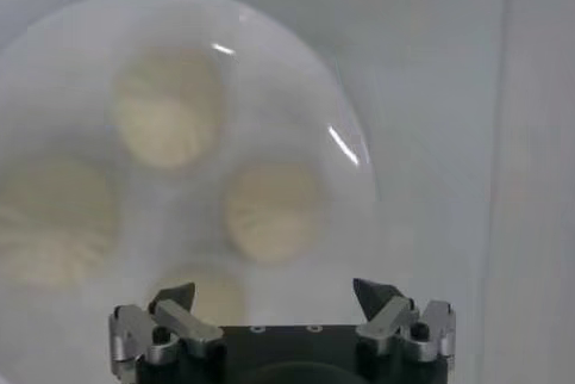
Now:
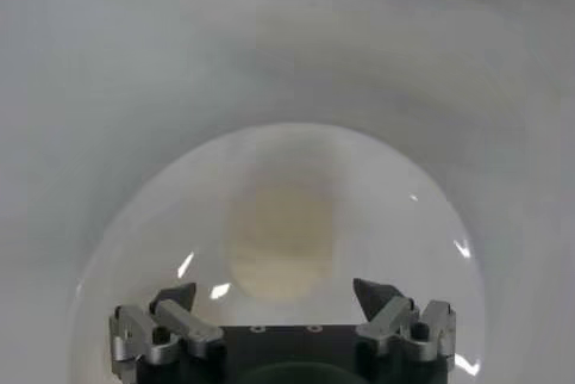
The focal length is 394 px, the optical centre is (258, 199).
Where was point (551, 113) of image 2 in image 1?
[414, 9]
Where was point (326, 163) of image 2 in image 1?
[208, 35]
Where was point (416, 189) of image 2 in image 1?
[297, 62]
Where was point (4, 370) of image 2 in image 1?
out of view
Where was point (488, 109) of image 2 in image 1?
[359, 0]
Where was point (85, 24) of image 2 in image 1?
out of view
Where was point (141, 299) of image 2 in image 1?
[21, 171]
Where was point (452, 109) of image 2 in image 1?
out of view
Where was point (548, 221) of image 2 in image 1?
[421, 105]
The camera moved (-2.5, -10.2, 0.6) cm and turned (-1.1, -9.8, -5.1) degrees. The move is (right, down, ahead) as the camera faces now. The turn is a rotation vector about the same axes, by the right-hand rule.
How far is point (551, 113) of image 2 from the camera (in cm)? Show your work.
Match in image 1: (414, 9)
Lens distortion: small
Corrected for the turn = (414, 9) rotated by (1.1, 9.8, 5.1) degrees = (520, 1)
Parallax in y = 1 - 113 = -112 px
Pixels from centre = 1 - 199 = -198 px
Depth = (focal length * move down - pixels from centre * move ahead) / parallax = (394 * (-10.2) - (-198) * 0.6) / (-112) = (-4018.8 - (-118.8)) / (-112) = -3900 / (-112) = 34.8 cm
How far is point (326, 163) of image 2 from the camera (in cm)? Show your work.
Match in image 1: (208, 35)
Lens distortion: small
Corrected for the turn = (208, 35) rotated by (1.1, 9.8, 5.1) degrees = (291, 26)
Parallax in y = 26 - 163 = -137 px
Pixels from centre = 26 - 199 = -173 px
Depth = (focal length * move down - pixels from centre * move ahead) / parallax = (394 * (-10.2) - (-173) * 0.6) / (-137) = (-4018.8 - (-103.8)) / (-137) = -3915 / (-137) = 28.6 cm
